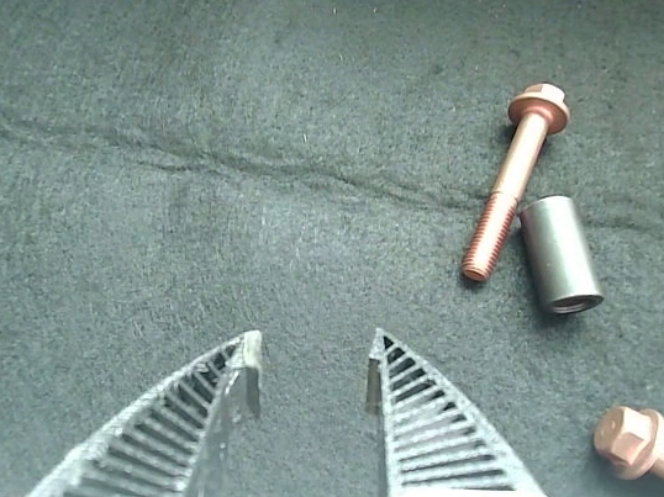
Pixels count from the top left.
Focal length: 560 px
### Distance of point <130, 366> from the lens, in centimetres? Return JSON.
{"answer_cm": 15.9}

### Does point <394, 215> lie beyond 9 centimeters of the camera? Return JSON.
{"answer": true}

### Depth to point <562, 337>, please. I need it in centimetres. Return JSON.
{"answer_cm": 17.2}

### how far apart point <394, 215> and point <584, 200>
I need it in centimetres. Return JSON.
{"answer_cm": 6.4}

